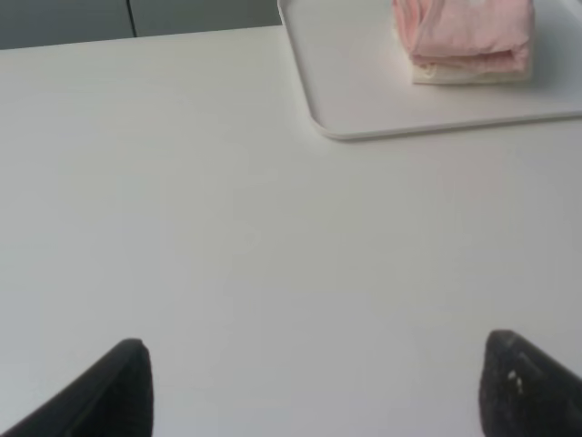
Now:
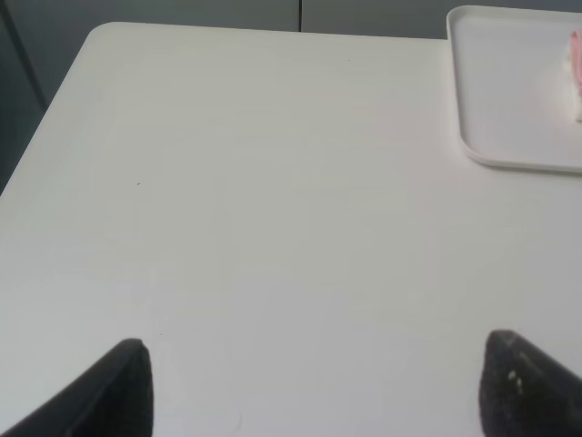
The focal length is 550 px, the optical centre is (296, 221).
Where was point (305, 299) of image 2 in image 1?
[192, 309]
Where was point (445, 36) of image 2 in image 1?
[279, 22]
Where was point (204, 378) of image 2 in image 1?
hidden
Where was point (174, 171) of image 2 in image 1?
[23, 208]
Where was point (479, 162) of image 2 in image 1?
[334, 138]
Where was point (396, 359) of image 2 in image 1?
[292, 344]
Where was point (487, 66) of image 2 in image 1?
[324, 44]
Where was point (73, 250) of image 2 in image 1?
out of view
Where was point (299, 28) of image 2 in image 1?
[133, 34]
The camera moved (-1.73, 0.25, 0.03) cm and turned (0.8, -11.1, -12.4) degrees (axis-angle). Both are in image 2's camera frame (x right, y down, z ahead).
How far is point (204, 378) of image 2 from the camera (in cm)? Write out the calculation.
Same point in image 1: hidden, so can't triangulate
Depth by eye: about 39.1 cm
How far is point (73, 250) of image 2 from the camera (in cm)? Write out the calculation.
Same point in image 1: out of view, so can't triangulate
Depth by eye: about 45.3 cm
